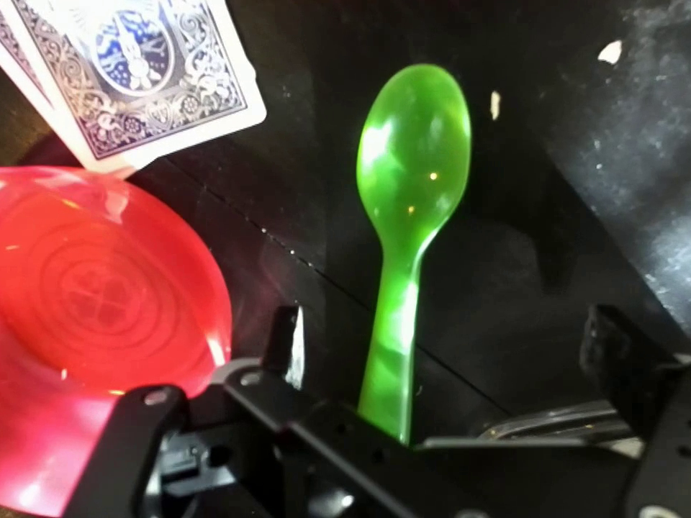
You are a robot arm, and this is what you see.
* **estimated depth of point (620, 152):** 6.2 inches
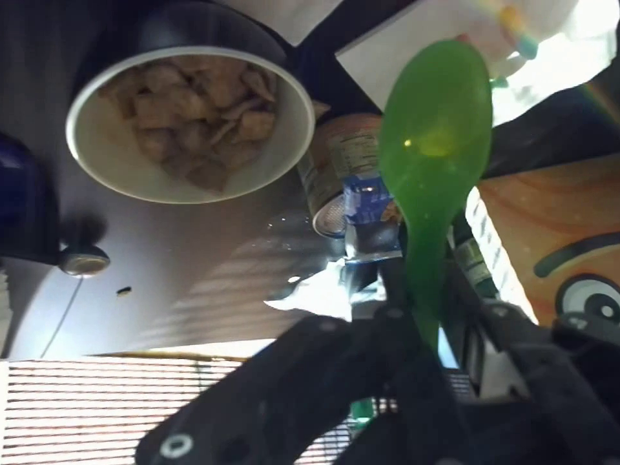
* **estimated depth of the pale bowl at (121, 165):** 9.9 inches
